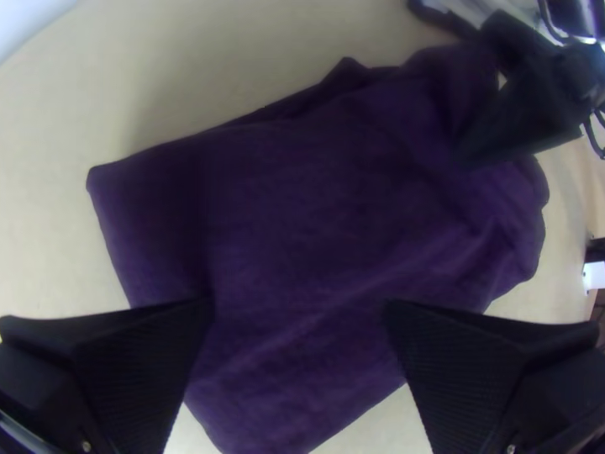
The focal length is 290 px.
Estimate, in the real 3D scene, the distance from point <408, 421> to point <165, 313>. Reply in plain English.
Approximately 21 centimeters.
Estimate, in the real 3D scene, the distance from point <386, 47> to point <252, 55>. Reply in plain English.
Approximately 13 centimeters.
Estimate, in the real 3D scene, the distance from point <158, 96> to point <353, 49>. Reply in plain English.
Approximately 17 centimeters.
